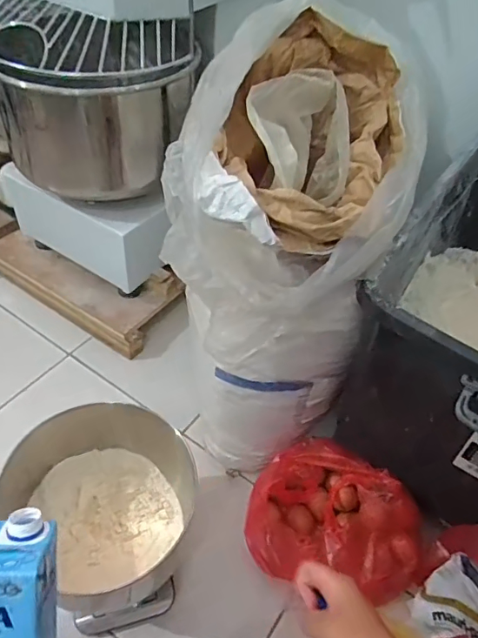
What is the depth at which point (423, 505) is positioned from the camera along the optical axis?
0.79m

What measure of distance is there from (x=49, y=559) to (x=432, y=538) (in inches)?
23.74

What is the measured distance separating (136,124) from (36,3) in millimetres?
229

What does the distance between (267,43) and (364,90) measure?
0.16 metres

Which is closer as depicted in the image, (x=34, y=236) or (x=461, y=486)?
(x=461, y=486)

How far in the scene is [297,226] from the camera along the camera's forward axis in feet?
1.70

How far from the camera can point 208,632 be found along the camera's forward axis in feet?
2.45

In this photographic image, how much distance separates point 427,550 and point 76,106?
0.90 m

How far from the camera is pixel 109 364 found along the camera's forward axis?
1016 mm

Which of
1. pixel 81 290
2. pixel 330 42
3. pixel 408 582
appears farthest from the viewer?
pixel 81 290

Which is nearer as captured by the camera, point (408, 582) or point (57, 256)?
point (408, 582)

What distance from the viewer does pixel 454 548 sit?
2.390 ft

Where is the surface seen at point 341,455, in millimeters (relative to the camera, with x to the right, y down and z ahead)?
(163, 216, 783)

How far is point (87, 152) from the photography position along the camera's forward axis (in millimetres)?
888

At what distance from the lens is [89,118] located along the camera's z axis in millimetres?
847

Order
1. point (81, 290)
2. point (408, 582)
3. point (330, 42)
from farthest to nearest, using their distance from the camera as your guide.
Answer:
point (81, 290) > point (408, 582) > point (330, 42)

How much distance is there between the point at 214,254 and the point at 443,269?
0.53 meters

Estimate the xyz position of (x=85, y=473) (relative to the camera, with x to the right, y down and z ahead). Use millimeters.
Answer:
(-222, 224, 713)

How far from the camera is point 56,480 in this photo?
69.3 cm

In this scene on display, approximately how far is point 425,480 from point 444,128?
2.592ft

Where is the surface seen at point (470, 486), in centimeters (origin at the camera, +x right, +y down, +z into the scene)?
(31.9, 23.1, 68.3)

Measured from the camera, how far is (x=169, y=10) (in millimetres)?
756
